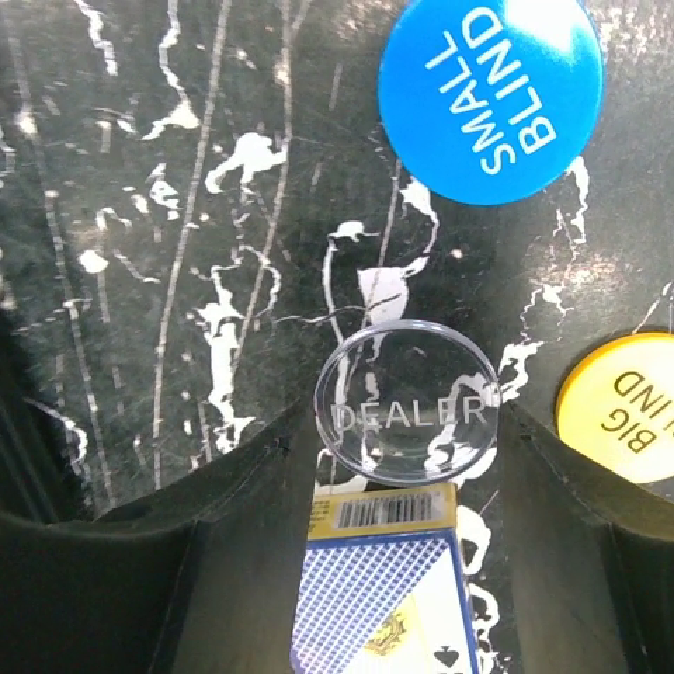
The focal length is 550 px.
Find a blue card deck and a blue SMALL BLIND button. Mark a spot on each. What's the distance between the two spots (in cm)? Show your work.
Blue card deck: pixel (371, 604), depth ≈ 17.7 cm
Blue SMALL BLIND button: pixel (492, 93), depth ≈ 12.2 cm
Offset across the image ≈ 14.4 cm
Depth offset = 17.7 − 12.2 = 5.5 cm
Distance = √(offset across the image² + depth offset²) = √(14.4² + 5.5²) = 15.4 cm
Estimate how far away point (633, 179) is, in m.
0.14
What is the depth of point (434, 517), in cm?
16.8
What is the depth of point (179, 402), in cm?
16.9
